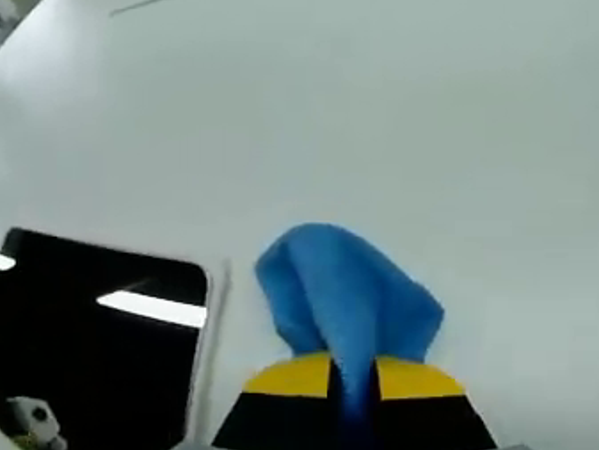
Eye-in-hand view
In this picture, how far from the camera is the spot at pixel 434,393? Approx. 8.2cm.
For the spot at pixel 150,153 and the spot at pixel 431,212, which is farther from the camera? The spot at pixel 150,153.
What's the depth of the spot at pixel 551,148 in this frame? Approx. 17.9cm.
Range to the spot at pixel 317,386? Approx. 8.8cm.
Is the spot at pixel 438,283 at a shallower depth than the spot at pixel 164,219? Yes.
